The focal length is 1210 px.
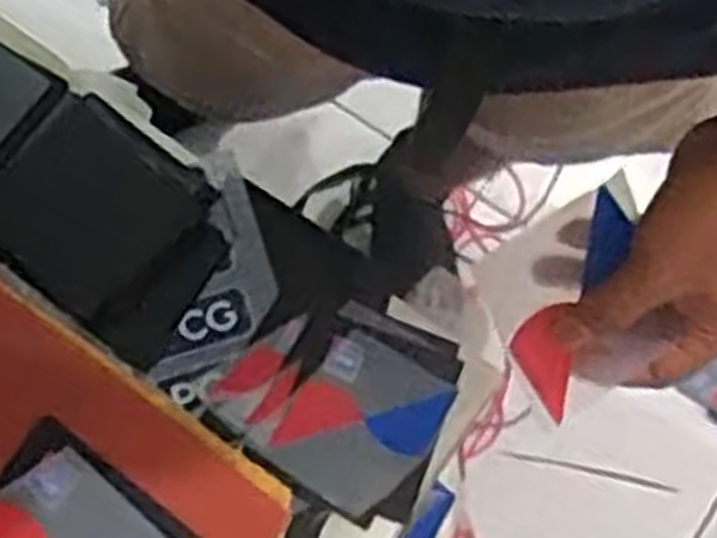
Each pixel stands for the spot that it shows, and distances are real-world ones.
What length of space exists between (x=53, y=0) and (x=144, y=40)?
0.575m

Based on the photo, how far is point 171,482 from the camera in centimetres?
54.5

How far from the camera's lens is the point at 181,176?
72.2cm

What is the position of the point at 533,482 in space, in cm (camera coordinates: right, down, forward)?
(18.7, 22.8, 129.3)

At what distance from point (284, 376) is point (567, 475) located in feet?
2.213

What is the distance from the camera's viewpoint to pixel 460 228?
4.383ft

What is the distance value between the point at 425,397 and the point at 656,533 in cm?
70.4

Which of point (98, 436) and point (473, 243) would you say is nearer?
point (98, 436)

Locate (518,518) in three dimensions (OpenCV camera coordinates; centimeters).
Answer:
(17.0, 26.5, 128.8)

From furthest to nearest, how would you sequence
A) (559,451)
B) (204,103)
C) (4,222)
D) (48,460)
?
(559,451) > (204,103) > (4,222) > (48,460)

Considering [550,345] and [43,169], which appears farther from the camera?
[43,169]

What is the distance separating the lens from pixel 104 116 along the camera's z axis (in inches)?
28.57

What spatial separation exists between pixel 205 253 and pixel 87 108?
0.113 metres

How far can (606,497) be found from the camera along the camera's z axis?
51.22 inches

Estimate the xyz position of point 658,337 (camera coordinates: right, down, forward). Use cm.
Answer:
(13.4, 3.1, 54.3)

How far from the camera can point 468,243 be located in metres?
1.335

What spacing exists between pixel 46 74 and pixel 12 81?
21mm

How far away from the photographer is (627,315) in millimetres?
537

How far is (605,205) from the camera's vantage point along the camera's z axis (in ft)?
1.847

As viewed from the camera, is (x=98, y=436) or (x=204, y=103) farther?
(x=204, y=103)

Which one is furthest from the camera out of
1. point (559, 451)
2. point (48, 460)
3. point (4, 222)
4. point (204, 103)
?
point (559, 451)

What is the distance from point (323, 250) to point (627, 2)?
0.738m

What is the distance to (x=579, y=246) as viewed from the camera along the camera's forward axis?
56.2 centimetres
